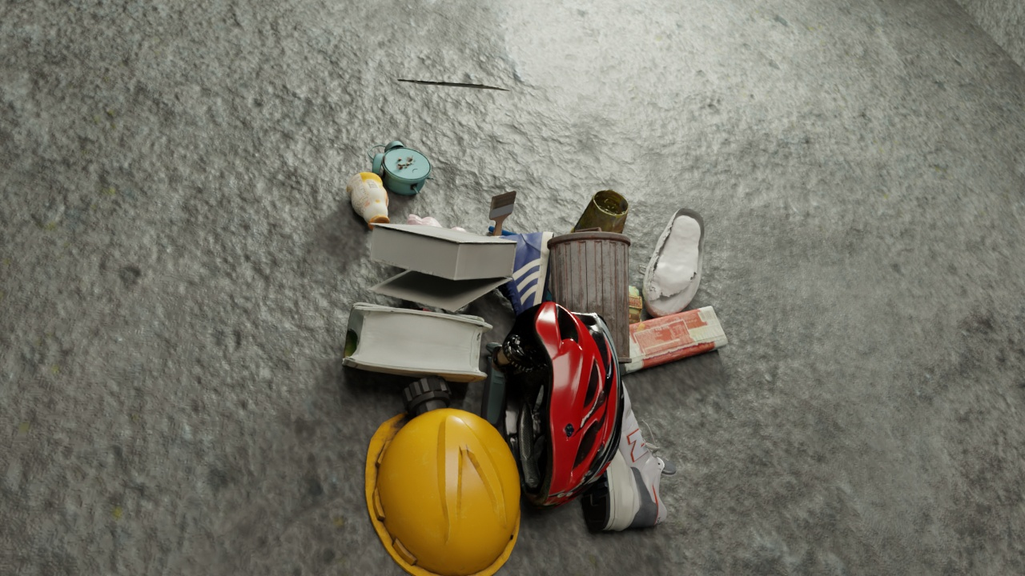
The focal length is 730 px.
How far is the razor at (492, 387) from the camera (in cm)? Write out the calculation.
Opposite edges: (499, 344), (492, 425)
Physical size across the view ≈ 12.2 cm
Size in pixels = √((499 − 492)² + (425 − 344)²) = 81 px
Distance from the camera = focal length × physical size ÷ size in pixels = 730 × 12.2 ÷ 81 = 110.0 cm
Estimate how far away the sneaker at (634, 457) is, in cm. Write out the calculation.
Opposite edges: (626, 388), (590, 531)
Physical size across the view ≈ 21.2 cm
Size in pixels = √((626 − 590)² + (531 − 388)²) = 147 px
Distance from the camera = focal length × physical size ÷ size in pixels = 730 × 21.2 ÷ 147 = 105.3 cm
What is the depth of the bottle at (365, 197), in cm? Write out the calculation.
Opposite edges: (352, 175), (372, 228)
Physical size across the view ≈ 9.7 cm
Size in pixels = √((372 − 352)² + (228 − 175)²) = 57 px
Distance from the camera = focal length × physical size ÷ size in pixels = 730 × 9.7 ÷ 57 = 124.2 cm
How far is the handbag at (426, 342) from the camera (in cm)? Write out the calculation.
Opposite edges: (346, 334), (481, 350)
Physical size across the view ≈ 19.3 cm
Size in pixels = √((481 − 346)² + (350 − 334)²) = 136 px
Distance from the camera = focal length × physical size ÷ size in pixels = 730 × 19.3 ÷ 136 = 103.6 cm
